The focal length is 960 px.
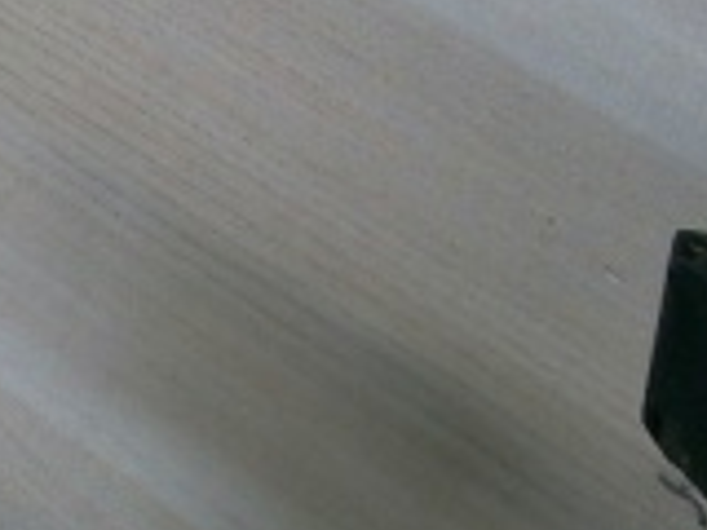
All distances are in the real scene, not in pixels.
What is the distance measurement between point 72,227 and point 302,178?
36 mm

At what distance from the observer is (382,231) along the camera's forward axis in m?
0.142

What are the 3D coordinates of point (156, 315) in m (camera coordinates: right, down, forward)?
(-0.029, 0.008, 0.141)

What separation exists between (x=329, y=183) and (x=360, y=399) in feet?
0.103

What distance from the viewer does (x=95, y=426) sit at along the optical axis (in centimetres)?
14.0

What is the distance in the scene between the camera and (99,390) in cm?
14.1

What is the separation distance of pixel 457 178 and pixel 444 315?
0.064 ft

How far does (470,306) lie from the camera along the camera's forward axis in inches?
5.56

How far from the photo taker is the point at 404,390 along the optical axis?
0.141 meters

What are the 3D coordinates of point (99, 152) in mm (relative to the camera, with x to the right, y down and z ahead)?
(-39, -17, 142)

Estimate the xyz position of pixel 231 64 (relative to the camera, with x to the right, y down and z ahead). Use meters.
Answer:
(-0.018, -0.030, 0.143)

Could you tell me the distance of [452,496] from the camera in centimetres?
14.0

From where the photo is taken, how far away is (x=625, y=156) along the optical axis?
142 millimetres

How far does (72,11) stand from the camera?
143mm

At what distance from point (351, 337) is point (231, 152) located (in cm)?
3.2

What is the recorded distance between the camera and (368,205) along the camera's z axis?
5.59 inches

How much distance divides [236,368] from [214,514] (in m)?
0.021
